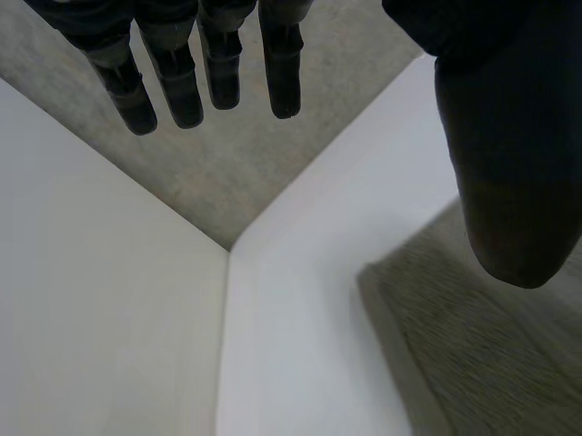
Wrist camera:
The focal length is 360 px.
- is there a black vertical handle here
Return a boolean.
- False
